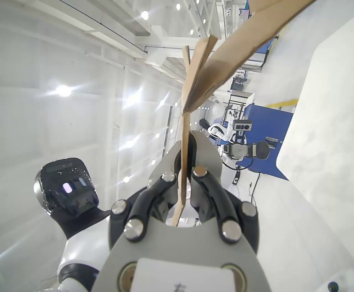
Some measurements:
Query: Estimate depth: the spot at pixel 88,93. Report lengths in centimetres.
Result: 342.6
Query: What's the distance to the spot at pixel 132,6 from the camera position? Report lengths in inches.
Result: 142.5
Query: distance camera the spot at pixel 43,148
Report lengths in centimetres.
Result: 278.5
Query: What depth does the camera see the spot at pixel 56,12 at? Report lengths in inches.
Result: 88.4
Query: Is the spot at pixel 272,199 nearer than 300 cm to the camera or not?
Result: Yes.
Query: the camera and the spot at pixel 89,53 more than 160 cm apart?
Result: Yes.
